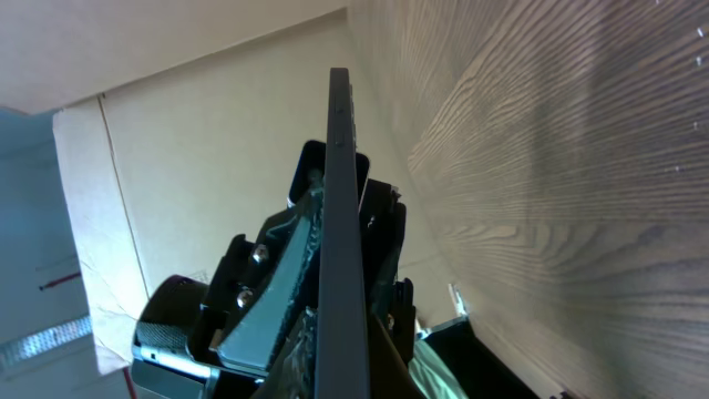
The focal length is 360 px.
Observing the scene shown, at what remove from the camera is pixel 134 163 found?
87.2cm

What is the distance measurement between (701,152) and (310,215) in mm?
175

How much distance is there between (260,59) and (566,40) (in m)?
0.801

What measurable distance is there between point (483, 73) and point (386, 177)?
53.9cm

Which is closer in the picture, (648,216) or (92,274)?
(648,216)

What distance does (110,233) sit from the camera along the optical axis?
861mm

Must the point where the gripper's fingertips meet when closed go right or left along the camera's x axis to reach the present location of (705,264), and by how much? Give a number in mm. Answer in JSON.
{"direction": "right", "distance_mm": 174}

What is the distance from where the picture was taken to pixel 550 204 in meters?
0.292

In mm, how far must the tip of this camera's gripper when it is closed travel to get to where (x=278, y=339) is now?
46

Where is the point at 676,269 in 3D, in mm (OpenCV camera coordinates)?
(176, 39, 193)

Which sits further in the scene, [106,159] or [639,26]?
[106,159]

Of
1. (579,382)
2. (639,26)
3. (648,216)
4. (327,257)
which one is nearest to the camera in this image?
(327,257)

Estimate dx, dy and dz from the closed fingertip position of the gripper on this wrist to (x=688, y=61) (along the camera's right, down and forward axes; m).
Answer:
(0.140, -0.091, 0.053)

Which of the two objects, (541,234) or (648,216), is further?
(541,234)

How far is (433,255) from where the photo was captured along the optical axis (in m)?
0.835

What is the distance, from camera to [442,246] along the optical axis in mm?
798

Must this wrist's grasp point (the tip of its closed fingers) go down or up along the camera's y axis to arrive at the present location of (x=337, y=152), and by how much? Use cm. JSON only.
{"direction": "up", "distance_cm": 4.9}

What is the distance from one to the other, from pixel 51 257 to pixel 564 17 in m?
2.434

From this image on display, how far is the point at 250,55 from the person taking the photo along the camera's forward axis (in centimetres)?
88.5

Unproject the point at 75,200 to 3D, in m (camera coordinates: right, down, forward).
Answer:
(-0.674, 0.006, 0.871)

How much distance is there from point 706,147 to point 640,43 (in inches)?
2.14

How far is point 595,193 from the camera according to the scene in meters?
0.233

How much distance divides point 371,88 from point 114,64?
55.4 cm

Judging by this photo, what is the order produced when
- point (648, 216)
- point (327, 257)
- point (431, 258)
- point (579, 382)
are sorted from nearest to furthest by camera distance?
point (327, 257)
point (648, 216)
point (579, 382)
point (431, 258)

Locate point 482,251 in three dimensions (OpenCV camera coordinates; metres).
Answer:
(0.188, 0.077, 0.515)

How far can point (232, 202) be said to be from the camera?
85.7 centimetres

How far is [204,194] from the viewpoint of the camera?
2.824 feet
